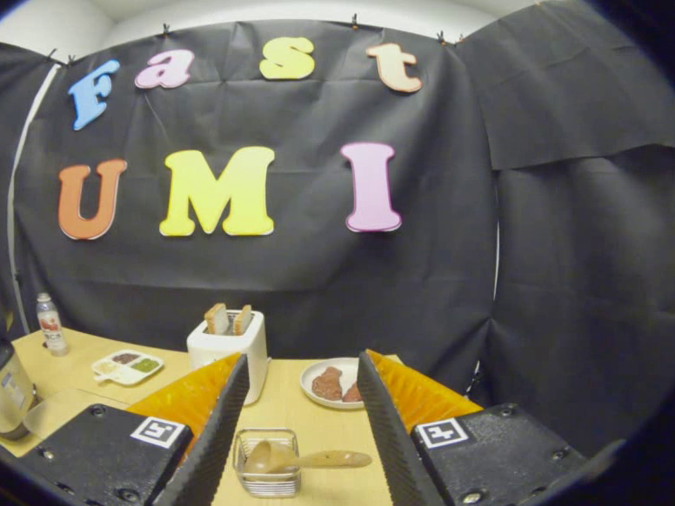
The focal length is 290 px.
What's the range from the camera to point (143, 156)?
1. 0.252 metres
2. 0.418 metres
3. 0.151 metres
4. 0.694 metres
4
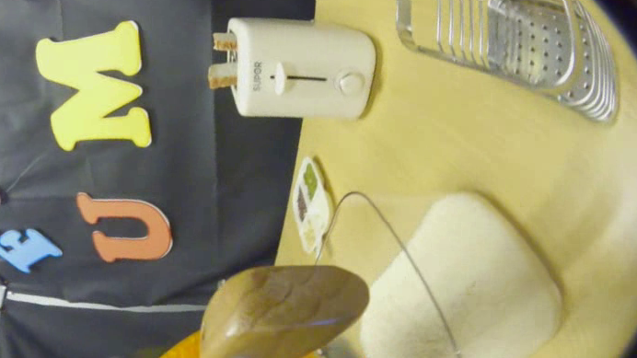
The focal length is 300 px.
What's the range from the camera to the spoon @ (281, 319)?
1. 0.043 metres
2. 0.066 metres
2
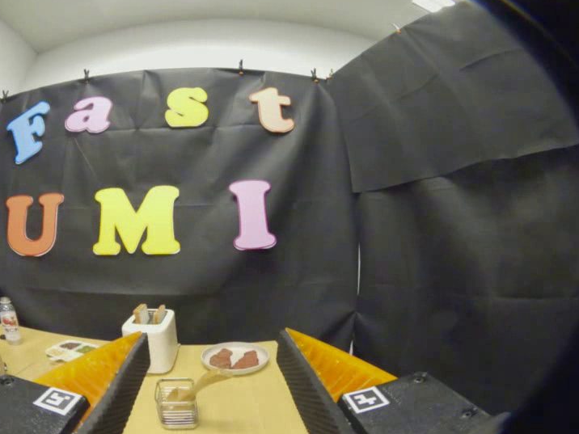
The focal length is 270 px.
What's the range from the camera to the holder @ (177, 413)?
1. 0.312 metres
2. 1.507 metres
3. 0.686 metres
1
